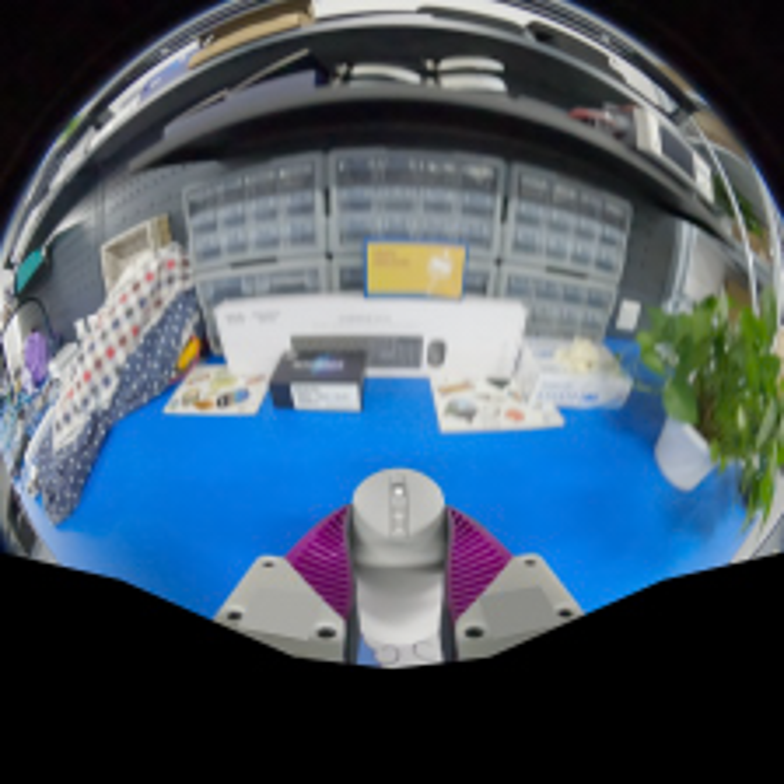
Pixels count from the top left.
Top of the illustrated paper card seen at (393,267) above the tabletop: 21.9 cm.
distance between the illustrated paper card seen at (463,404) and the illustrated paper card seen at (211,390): 44.8 cm.
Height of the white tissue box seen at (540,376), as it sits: 7.0 cm.
